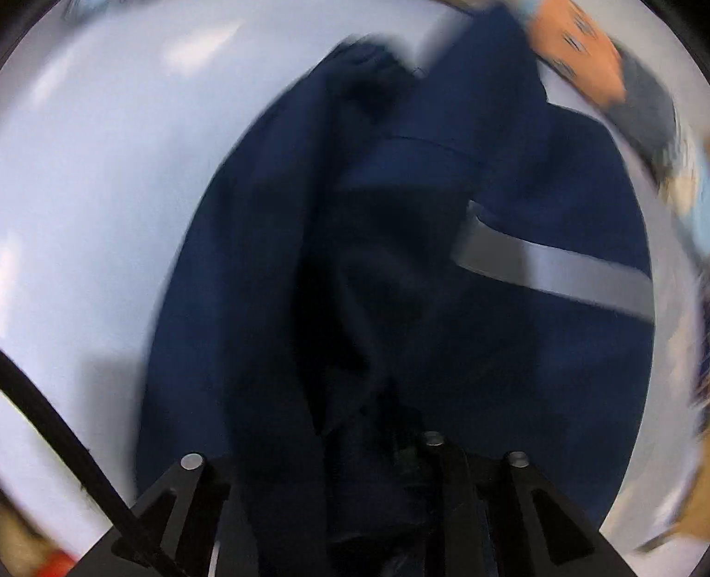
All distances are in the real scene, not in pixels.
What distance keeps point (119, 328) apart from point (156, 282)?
0.131ft

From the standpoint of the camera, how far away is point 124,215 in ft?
0.464

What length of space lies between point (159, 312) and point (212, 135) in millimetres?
122

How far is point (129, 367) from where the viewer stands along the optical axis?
0.412 ft

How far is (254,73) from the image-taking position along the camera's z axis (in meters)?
0.173

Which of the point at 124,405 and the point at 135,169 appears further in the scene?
the point at 135,169

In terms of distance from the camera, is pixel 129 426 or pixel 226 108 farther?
pixel 226 108

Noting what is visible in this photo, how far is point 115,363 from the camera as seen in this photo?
0.124 meters

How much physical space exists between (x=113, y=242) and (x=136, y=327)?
0.208ft

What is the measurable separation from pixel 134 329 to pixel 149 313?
15mm

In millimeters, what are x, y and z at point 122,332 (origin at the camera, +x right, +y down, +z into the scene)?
(-141, 24, 129)

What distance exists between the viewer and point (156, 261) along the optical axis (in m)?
0.140

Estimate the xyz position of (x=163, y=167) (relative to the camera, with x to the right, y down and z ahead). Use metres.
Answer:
(-0.130, -0.086, 0.150)

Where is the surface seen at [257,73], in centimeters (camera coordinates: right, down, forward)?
(-7.7, -17.6, 17.3)

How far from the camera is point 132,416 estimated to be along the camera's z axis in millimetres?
119

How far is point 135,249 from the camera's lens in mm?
139

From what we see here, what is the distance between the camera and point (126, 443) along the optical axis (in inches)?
4.47

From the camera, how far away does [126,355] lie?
0.127 metres

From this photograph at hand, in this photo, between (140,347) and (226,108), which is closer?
(140,347)

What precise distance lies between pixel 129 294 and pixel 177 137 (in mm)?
115

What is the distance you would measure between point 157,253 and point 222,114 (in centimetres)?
11.0
